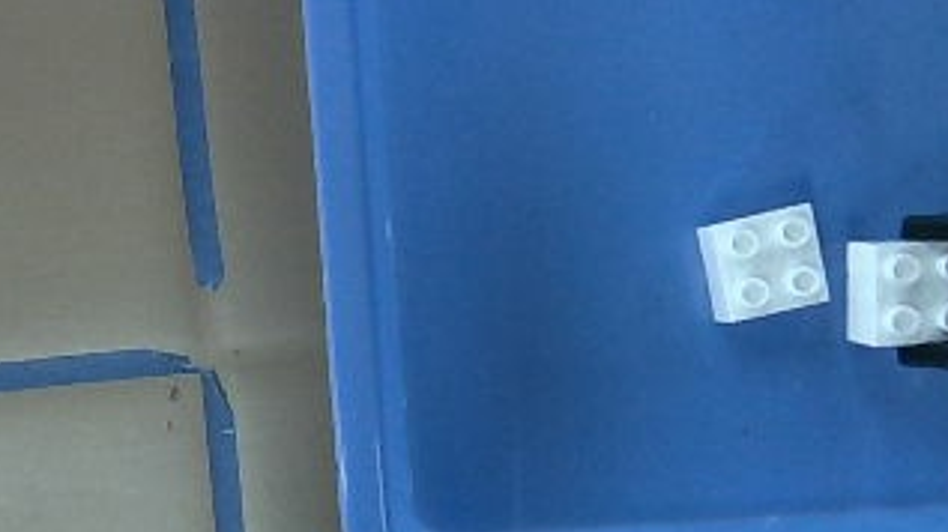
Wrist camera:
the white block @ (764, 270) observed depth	44.2 cm
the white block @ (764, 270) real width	3.6 cm
